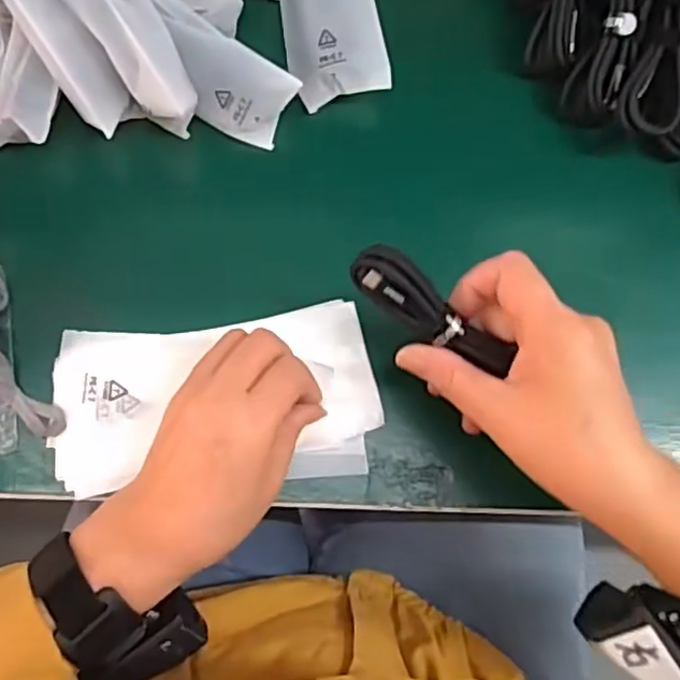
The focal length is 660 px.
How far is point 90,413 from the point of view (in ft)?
1.174

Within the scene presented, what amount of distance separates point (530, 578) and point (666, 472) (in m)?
0.188

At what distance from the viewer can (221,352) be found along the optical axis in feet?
1.103

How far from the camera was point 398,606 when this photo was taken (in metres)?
0.423

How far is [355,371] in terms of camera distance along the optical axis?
38.4cm

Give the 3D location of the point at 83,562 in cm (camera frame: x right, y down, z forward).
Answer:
(-12.0, 10.4, 29.7)

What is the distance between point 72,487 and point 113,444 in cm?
3.2

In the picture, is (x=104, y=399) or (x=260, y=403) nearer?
(x=260, y=403)

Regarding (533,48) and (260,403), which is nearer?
(260,403)

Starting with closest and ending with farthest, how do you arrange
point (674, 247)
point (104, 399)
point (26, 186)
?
point (104, 399) < point (26, 186) < point (674, 247)

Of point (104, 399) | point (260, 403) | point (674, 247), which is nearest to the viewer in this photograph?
point (260, 403)

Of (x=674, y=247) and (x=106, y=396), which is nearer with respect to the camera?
(x=106, y=396)

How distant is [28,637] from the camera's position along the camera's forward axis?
277mm

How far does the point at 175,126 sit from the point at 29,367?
0.192 meters

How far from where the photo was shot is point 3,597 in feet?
0.940

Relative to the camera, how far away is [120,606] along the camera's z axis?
0.297 m

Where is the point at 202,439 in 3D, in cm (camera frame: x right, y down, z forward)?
(-6.6, 4.7, 30.8)

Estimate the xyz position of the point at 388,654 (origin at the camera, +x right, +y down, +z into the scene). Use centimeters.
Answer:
(2.3, 17.0, 37.7)

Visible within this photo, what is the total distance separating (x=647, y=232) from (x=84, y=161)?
36.3 centimetres

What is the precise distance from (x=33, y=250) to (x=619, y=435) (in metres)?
0.356

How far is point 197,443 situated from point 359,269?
0.380 feet

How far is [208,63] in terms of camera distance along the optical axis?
0.394 metres

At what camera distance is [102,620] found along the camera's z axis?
29.3 cm
